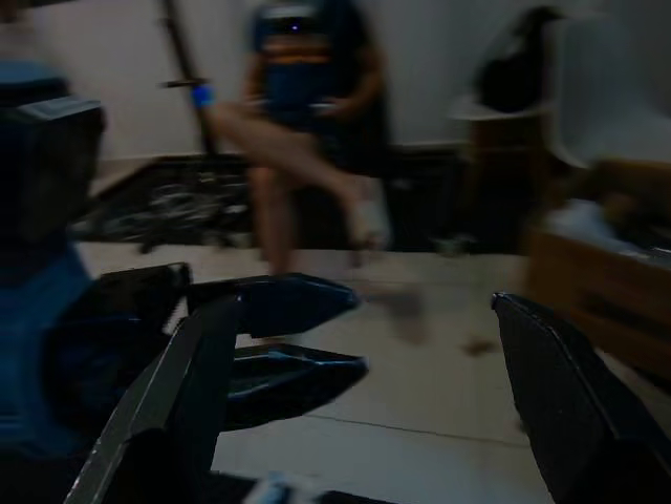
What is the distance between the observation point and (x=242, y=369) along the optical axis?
0.481 ft

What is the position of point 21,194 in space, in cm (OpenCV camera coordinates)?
(-8.3, -1.3, 11.2)

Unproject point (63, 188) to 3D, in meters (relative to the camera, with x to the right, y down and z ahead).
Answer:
(-0.078, -0.017, 0.122)

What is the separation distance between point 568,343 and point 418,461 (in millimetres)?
915

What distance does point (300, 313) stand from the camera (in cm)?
15.9

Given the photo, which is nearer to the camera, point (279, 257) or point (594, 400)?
point (594, 400)

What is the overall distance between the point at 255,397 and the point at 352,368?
35mm

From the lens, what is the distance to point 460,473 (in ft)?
2.791

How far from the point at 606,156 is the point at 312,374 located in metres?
0.904

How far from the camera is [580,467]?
71mm

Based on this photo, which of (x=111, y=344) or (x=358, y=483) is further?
(x=358, y=483)

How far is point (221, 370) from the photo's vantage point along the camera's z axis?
0.091m

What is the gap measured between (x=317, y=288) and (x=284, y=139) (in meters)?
0.982

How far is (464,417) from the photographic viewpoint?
938 millimetres

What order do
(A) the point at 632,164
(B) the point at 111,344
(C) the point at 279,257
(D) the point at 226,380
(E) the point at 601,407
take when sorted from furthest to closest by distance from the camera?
(C) the point at 279,257 > (A) the point at 632,164 > (B) the point at 111,344 > (D) the point at 226,380 > (E) the point at 601,407

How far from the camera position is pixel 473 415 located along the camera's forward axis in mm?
940

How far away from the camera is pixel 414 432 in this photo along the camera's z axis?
0.931 meters

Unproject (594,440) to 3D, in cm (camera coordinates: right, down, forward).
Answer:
(4.1, 3.1, 6.8)

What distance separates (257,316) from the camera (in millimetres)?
165

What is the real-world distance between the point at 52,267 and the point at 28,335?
0.020 metres

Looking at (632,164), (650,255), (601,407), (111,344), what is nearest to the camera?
(601,407)

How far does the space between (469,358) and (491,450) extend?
236 millimetres
